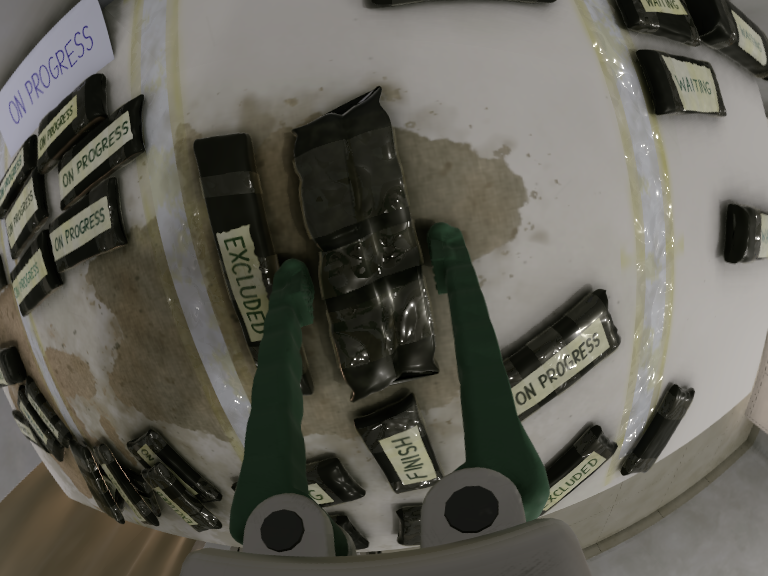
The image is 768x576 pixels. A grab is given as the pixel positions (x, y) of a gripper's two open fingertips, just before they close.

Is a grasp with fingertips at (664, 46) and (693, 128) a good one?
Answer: Yes

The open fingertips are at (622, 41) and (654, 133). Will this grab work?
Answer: No

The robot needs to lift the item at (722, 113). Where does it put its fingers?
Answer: [[667, 47], [694, 128]]

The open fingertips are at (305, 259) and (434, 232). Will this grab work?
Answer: Yes

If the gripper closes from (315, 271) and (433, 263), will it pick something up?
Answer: Yes

